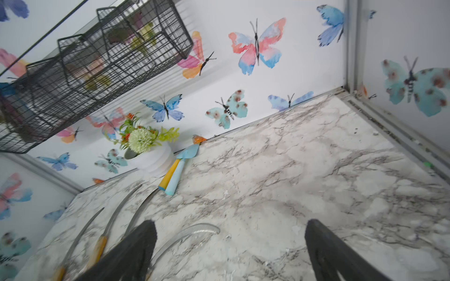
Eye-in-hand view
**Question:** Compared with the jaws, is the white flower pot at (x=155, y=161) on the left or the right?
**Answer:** left

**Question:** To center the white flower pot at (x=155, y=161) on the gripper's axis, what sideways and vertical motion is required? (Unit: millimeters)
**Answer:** 219 millimeters left, 183 millimeters down

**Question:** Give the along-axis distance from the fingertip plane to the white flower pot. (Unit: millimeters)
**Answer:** 338 millimeters

